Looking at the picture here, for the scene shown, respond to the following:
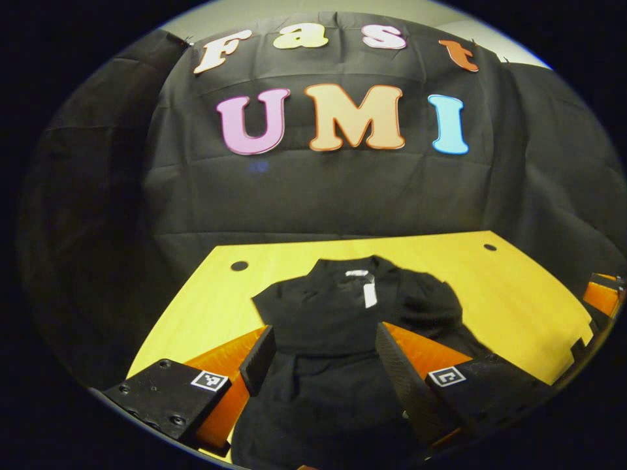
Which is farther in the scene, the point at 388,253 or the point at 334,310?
the point at 388,253

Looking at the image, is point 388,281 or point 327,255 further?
point 327,255

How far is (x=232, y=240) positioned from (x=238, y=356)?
780 mm

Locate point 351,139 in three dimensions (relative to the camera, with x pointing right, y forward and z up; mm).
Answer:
(122, 614, 363)

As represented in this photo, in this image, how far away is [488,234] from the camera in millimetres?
648

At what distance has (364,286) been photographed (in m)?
0.407

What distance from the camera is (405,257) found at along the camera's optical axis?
1.761 feet

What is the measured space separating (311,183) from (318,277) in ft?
1.304

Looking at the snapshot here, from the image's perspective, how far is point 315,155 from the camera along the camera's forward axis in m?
0.648

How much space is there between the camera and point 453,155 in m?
0.582

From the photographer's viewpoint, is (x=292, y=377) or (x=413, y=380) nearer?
(x=413, y=380)

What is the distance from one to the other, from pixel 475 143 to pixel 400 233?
535mm

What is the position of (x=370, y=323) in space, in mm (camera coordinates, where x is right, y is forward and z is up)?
(87, 284, -156)

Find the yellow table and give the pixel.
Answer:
[519, 300]

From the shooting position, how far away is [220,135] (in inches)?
25.18

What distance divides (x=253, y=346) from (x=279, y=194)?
2.197 ft

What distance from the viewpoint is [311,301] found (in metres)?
0.369

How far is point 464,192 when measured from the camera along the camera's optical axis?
2.079ft
